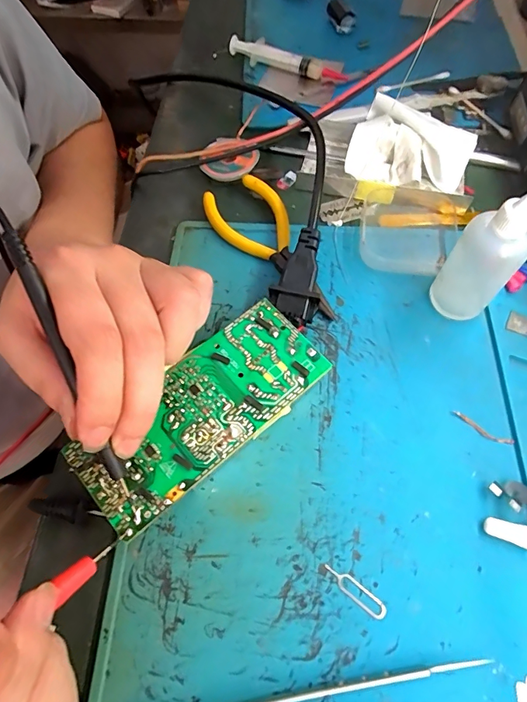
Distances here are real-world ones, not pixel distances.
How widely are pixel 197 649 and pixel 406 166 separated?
1.077 feet

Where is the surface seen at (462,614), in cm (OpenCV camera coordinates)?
(9.3, 12.4, 19.4)

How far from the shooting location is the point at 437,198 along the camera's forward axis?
0.971ft

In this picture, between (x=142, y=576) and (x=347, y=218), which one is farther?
(x=347, y=218)

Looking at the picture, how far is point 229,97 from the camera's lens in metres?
0.354

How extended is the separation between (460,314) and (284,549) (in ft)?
0.564

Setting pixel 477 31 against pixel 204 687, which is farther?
pixel 477 31

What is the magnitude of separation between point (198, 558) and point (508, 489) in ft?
0.529

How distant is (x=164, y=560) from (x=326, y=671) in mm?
88

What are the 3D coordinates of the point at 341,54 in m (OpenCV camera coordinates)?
(0.076, -0.289, 0.404)

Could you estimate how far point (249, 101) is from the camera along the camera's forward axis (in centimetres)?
34.9

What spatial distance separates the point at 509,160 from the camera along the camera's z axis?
0.314m

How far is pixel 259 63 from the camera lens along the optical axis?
376 mm

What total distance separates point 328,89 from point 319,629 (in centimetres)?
40.8

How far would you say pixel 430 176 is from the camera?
1.039 ft

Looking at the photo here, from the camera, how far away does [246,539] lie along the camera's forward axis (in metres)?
0.209

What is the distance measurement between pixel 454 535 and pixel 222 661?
12.6 centimetres

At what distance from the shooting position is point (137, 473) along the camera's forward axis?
200mm

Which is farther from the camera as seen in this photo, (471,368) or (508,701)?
(471,368)

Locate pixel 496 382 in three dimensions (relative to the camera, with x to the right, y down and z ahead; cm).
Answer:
(13.7, 1.8, 24.3)

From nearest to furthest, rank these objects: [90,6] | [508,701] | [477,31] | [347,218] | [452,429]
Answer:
[508,701] → [452,429] → [347,218] → [477,31] → [90,6]

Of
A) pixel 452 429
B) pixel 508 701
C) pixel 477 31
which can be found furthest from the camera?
pixel 477 31

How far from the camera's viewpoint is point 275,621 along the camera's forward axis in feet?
0.633
